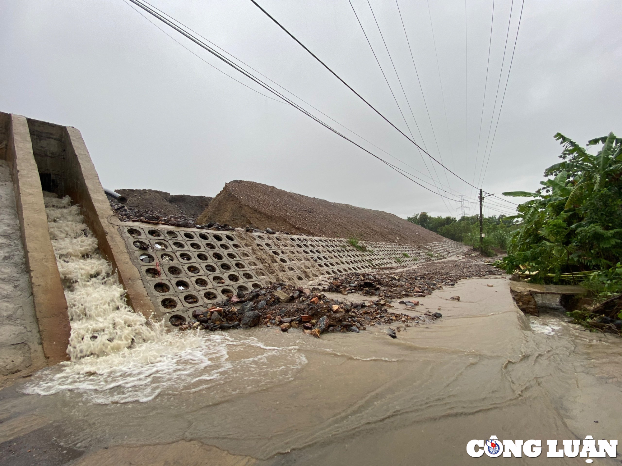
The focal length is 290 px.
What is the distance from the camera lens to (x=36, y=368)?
3.77 meters

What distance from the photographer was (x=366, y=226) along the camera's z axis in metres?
28.7

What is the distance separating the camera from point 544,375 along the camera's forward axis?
3.24 meters

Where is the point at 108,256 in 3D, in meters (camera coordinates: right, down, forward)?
(-4.61, 0.53, 6.53)

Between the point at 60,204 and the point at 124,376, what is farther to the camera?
the point at 60,204

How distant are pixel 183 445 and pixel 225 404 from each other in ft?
1.91

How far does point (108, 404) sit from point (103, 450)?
77 cm

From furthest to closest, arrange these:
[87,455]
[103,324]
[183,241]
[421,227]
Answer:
[421,227] → [183,241] → [103,324] → [87,455]

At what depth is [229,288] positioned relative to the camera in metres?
7.42

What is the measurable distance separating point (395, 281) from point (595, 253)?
508cm

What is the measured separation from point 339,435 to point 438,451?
0.74 metres

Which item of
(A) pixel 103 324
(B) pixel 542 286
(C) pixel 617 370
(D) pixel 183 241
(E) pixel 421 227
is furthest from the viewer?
(E) pixel 421 227

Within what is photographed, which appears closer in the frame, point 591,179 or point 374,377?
point 374,377

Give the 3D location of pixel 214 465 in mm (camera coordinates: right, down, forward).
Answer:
(-707, 1700, 2098)

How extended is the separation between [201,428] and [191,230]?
7056mm

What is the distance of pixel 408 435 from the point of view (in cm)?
230

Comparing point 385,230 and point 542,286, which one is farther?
point 385,230

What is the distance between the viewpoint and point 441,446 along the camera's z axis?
2160mm

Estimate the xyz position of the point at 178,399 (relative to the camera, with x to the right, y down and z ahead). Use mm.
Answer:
(-1388, 1747, 3020)

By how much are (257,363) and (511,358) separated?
3.27 meters

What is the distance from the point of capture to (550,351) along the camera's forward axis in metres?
3.97

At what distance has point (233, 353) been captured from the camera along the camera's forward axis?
14.0 feet

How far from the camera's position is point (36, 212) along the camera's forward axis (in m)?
6.17
